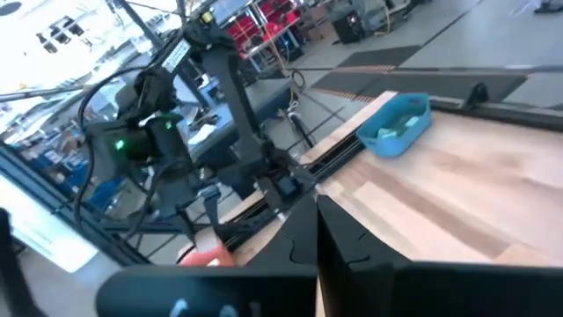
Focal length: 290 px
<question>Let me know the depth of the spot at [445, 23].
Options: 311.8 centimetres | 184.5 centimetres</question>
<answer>311.8 centimetres</answer>
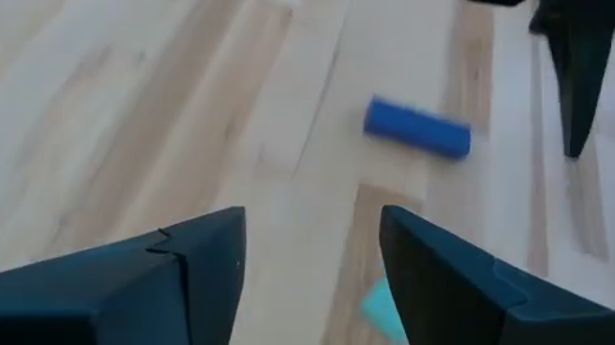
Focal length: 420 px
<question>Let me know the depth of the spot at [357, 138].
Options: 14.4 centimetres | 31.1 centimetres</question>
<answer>31.1 centimetres</answer>
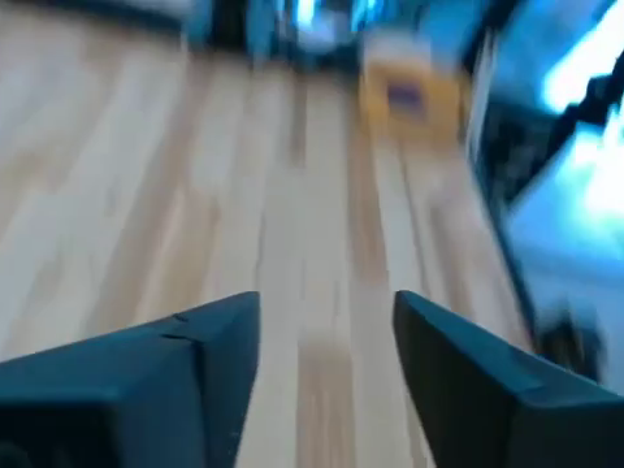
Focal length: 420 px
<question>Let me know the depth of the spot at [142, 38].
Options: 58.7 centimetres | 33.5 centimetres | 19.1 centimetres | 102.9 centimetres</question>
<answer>58.7 centimetres</answer>
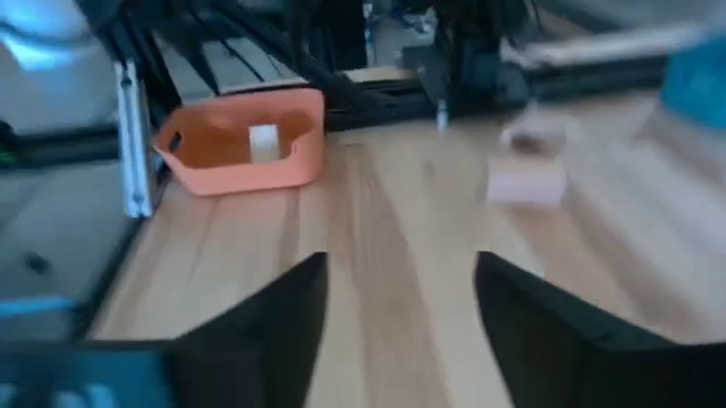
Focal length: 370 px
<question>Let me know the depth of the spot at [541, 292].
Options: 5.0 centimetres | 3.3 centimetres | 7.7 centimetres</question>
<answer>7.7 centimetres</answer>
